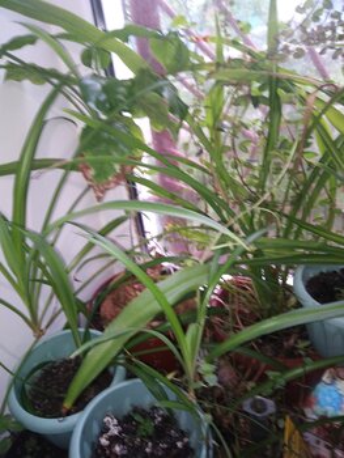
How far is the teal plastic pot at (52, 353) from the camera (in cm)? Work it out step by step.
Edges: (72, 333), (14, 417)
Actual size ≈ 16.9 cm
Size in the image = sqrt((72 - 14)^2 + (417 - 333)^2) = 102 px
Focal length ≈ 340 px
Distance = focal length * actual size / size in the image = 340 * 16.9 / 102 = 56.3 cm
